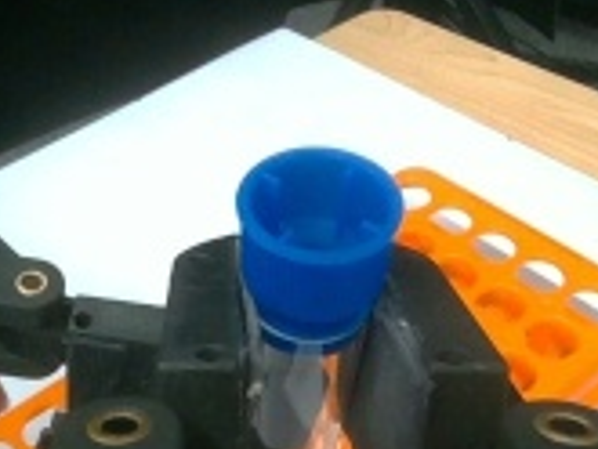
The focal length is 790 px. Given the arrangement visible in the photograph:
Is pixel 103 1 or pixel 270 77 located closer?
pixel 270 77

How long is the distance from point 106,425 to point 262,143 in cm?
41.0

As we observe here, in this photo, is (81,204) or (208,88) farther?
(208,88)

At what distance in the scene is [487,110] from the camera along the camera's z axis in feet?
1.68

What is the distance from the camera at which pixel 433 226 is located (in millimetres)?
336

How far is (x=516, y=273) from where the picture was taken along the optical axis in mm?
311

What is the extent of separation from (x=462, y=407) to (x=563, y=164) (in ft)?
1.26

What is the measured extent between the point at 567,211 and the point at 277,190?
359 mm

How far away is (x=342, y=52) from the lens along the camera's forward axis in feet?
1.91

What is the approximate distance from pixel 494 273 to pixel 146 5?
103.6cm

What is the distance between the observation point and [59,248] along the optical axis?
1.357 feet

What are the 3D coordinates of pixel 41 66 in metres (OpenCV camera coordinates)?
(-0.375, -0.229, 1.124)

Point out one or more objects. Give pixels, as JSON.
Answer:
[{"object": "cap", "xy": [320, 251]}]

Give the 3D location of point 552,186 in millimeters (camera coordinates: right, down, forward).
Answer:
(129, -19, 421)

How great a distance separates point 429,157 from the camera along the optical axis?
448 millimetres

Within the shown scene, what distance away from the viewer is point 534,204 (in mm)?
413

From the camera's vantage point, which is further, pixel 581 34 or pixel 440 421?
pixel 581 34

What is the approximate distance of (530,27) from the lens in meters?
1.58
